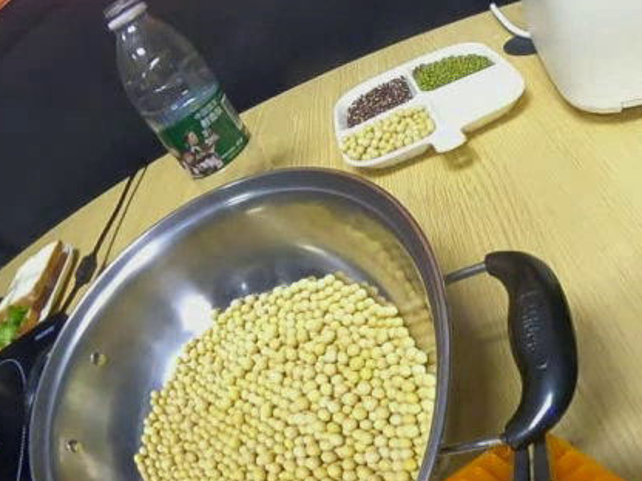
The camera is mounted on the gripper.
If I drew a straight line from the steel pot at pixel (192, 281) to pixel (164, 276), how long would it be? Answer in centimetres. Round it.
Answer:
2
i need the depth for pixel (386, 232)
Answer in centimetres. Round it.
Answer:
22
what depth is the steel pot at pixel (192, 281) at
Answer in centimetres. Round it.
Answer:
32
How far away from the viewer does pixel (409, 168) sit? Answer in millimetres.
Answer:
341
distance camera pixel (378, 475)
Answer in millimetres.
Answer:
186
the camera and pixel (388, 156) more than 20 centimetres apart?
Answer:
Yes.
